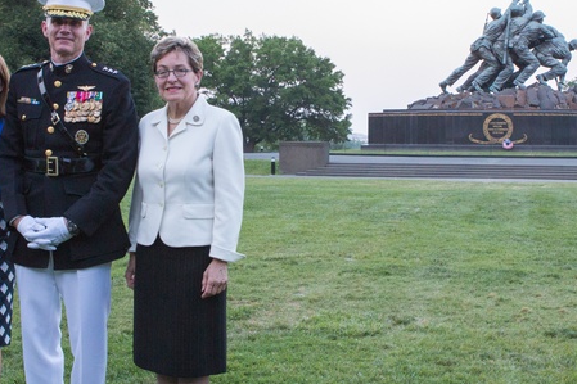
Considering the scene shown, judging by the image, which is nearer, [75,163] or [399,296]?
[75,163]

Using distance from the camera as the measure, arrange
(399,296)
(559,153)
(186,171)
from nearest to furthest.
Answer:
1. (186,171)
2. (399,296)
3. (559,153)

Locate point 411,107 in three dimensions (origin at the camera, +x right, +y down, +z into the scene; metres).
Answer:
(5.57, -3.83, 37.34)

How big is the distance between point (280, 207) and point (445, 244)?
16.4ft

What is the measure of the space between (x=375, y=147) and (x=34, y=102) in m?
32.4

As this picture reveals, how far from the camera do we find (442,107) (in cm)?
3636

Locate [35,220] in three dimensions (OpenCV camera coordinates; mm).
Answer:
(-1182, 126, 4087)

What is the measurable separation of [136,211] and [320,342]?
2513 mm

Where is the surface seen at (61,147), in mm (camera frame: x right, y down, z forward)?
(-1100, -225, 4191)

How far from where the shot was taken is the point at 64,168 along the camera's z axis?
4174 mm

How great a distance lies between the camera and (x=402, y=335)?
641 cm

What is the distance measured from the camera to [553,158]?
1180 inches

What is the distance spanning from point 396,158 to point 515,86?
414 inches

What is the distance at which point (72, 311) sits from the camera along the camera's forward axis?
13.9 ft

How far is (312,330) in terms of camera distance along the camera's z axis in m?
6.65

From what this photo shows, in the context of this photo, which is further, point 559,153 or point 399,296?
point 559,153

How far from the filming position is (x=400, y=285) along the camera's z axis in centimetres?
837

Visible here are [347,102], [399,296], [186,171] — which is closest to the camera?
[186,171]

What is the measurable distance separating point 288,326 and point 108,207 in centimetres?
302

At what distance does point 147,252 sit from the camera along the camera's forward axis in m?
4.13

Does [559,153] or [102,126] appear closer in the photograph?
[102,126]

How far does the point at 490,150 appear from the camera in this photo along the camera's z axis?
1280 inches

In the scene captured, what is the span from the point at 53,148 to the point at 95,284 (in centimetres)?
69
